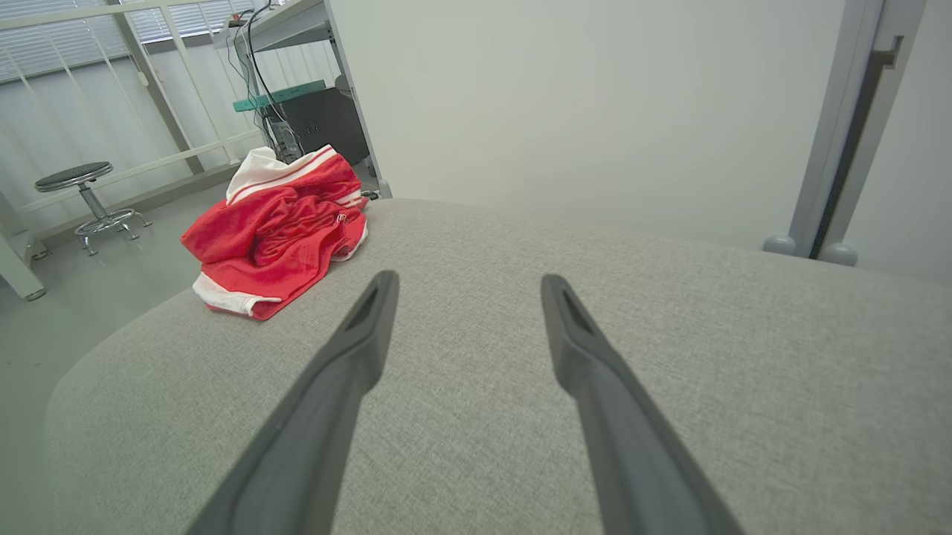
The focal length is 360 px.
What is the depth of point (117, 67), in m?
2.015
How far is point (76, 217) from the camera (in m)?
2.054
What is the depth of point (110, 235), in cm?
207.8
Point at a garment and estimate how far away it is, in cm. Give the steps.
Pixel: (285, 225)
Endpoints: (193, 284), (350, 167)
Size in pixels = √((350 - 193)² + (284 - 167)²) = 196 px
Actual size ≈ 22.5 cm
Depth = focal length · actual size / size in pixels = 360 · 22.5 / 196 = 41.3 cm
